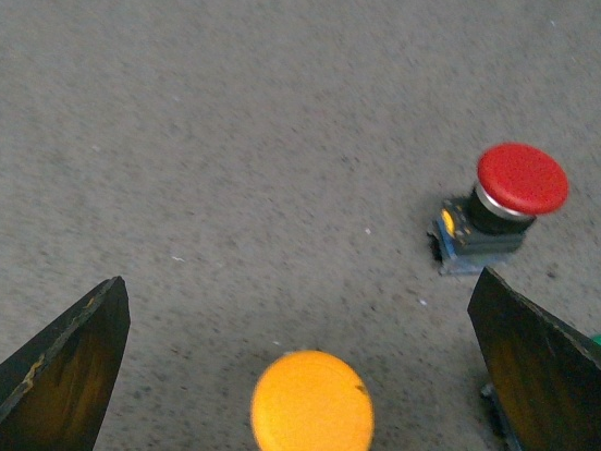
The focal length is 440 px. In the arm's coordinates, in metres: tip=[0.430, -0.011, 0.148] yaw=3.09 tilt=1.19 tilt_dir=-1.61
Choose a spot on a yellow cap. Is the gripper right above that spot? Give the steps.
Yellow cap: at (310, 404)
Spot straight below the gripper: (278, 358)
Error right in the picture ≈ 0.009 m
Error up in the picture ≈ -0.015 m
Picture right, in the arm's axes = (cos(yaw), sin(yaw)) = (cos(3.09), sin(3.09)) = (-0.999, 0.052)
Picture up, in the arm's axes = (-sin(yaw), cos(yaw)) = (-0.052, -0.999)
Move = error right × picture right + error up × picture up = 0.009 × (-0.999, 0.052) + (-0.015) × (-0.052, -0.999) = (-0.008, 0.015) m
New position = tip + move = (0.430, -0.011) + (-0.008, 0.015) = (0.422, 0.004) m
Length of the move = √((-0.008)² + 0.015²) = 0.017 m
Lined up (within 0.02 m)? 0.017 < 0.02, so yes
